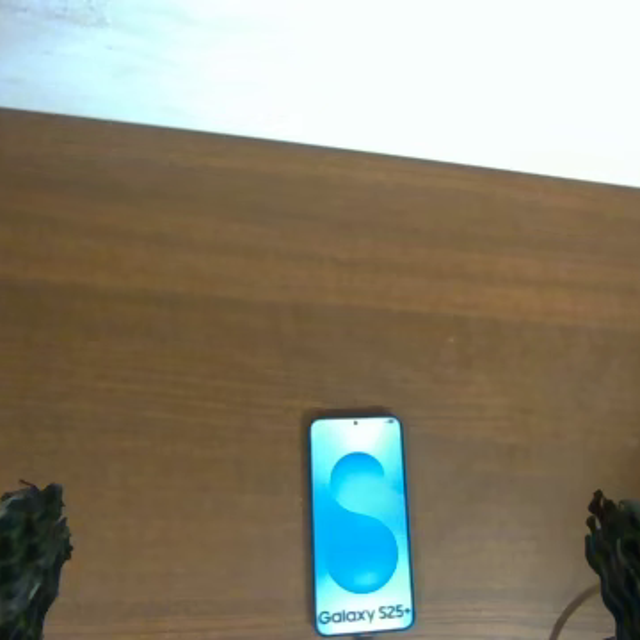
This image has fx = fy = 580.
Operator: how far should the hand go to the side and up or down to be in front of the phone
A. 16mm to the right, then 262mm down B. 16mm to the right, then 262mm up
Robot: A
Operator: Looking at this photo, what's the depth of the phone?
A. 936mm B. 439mm
Robot: B
